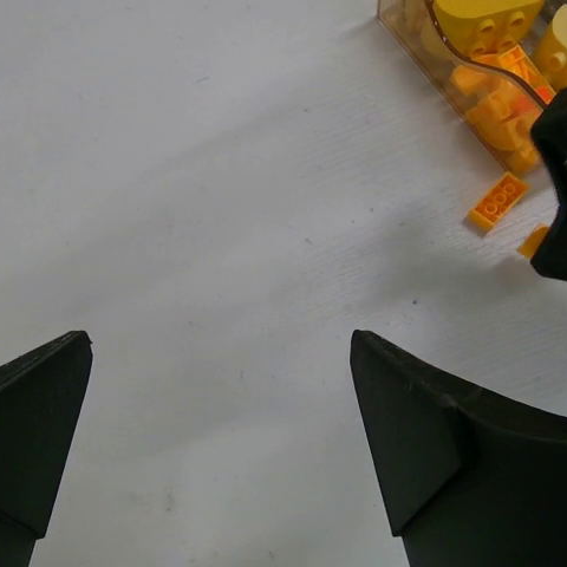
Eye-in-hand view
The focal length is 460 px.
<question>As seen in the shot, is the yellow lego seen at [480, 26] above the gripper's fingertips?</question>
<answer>yes</answer>
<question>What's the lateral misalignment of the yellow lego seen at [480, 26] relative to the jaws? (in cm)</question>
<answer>14.3 centimetres right</answer>
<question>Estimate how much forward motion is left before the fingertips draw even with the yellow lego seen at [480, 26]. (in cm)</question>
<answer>19.1 centimetres</answer>
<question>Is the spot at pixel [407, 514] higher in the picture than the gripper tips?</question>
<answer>no</answer>
